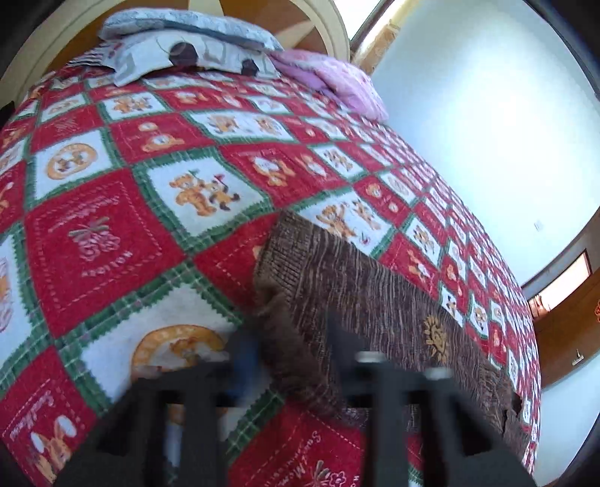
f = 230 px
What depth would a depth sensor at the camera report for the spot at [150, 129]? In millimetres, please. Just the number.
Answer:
175
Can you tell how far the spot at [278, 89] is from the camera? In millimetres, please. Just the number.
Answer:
492
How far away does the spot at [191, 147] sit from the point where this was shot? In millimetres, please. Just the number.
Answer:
187
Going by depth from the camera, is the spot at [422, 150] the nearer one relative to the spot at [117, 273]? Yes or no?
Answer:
No
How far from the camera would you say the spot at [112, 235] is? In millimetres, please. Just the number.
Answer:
104
